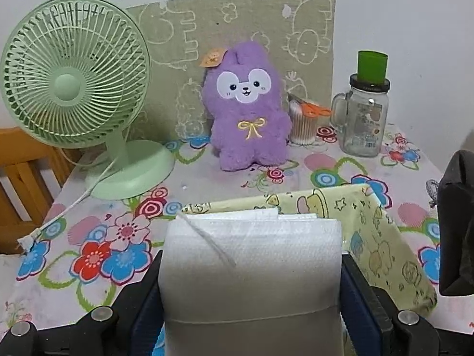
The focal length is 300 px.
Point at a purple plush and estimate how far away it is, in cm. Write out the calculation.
Location: (242, 91)
Opposite edges: (210, 114), (280, 99)
Span in pixels = √((280 - 210)² + (114 - 99)²) = 72 px
Actual span ≈ 12.0 cm
Distance = focal length × actual span / span in pixels = 300 × 12.0 / 72 = 50.0 cm
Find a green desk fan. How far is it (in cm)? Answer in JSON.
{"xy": [76, 60], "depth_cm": 28.6}
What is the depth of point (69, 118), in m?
0.323
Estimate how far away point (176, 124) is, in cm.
59.1
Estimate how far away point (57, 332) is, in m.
0.065
